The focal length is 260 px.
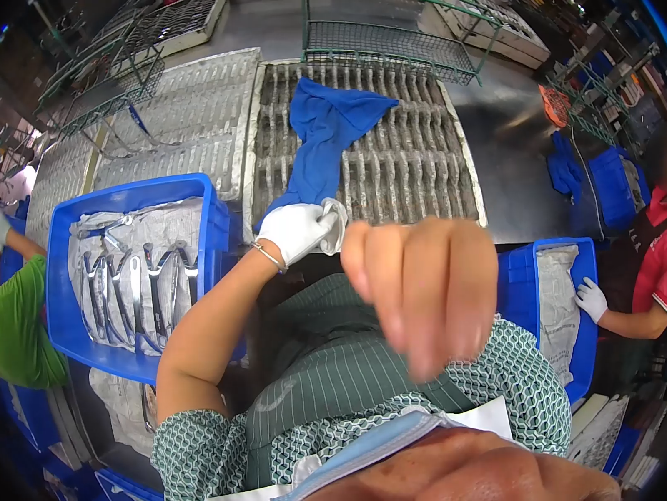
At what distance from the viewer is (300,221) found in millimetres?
333

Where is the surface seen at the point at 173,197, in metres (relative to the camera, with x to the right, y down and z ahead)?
(-0.316, -0.102, 0.429)

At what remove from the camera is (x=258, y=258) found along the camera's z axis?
31.5 centimetres

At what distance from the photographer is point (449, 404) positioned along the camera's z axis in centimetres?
18.2

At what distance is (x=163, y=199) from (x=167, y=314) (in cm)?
23.0

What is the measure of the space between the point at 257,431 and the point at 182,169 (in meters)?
0.594

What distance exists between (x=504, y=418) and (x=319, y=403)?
0.177 meters

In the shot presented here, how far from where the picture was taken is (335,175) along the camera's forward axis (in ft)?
1.766

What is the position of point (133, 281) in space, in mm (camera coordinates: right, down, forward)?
(-414, 68, 412)

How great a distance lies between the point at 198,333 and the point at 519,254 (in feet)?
2.285

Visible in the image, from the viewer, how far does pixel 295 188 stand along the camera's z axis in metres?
0.519

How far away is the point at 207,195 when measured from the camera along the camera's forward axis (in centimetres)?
36.7

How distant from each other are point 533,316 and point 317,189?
58.2 centimetres

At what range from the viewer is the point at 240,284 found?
0.987 feet

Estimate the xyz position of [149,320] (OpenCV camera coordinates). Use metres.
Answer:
(-0.374, 0.146, 0.412)

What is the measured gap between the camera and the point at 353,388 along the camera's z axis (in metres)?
0.239

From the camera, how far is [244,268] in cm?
31.3
